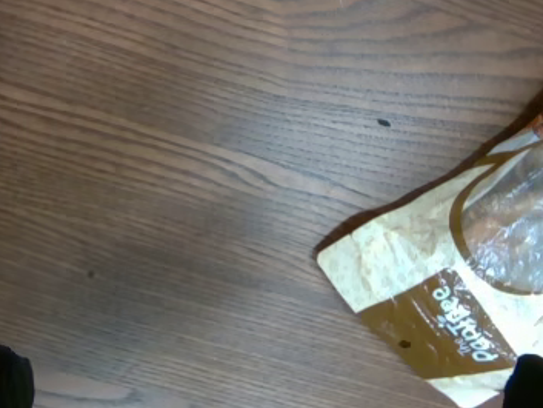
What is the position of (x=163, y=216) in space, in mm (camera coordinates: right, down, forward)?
(-66, 8, 307)

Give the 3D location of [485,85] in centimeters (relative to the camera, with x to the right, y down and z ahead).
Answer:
(13.8, -7.6, 32.2)

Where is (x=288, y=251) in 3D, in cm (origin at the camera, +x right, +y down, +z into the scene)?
(1.1, 3.0, 31.7)

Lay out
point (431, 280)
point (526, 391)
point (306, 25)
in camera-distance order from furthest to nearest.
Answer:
1. point (306, 25)
2. point (431, 280)
3. point (526, 391)

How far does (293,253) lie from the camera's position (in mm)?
317

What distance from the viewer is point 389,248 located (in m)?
0.29

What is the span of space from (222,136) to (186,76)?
0.04m

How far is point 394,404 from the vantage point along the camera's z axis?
33.3 centimetres

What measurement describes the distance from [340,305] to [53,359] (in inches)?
7.23

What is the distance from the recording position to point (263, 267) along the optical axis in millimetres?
316

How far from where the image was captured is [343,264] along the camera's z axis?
0.31 meters

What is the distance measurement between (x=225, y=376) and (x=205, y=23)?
8.67 inches

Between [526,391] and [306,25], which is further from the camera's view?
[306,25]

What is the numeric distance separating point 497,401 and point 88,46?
1.151 feet

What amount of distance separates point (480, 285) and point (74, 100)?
259 millimetres

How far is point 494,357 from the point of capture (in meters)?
0.28

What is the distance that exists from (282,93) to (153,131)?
8.2 centimetres

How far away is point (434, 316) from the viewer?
28.9cm

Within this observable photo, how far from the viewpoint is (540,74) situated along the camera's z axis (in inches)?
12.80

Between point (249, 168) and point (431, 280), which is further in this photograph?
point (249, 168)

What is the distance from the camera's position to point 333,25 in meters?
0.31

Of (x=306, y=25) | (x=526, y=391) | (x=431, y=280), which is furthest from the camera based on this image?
(x=306, y=25)
